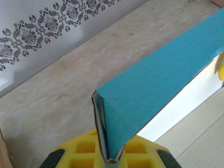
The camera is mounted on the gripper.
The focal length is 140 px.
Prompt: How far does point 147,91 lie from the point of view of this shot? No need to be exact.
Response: 6 cm.

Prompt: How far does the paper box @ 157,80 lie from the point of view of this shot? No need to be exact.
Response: 7 cm.

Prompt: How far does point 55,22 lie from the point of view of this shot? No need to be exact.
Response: 33 cm.

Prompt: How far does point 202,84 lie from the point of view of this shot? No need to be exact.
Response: 18 cm.

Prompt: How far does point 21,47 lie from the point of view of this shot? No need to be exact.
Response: 31 cm.

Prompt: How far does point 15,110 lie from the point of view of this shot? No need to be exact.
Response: 28 cm.

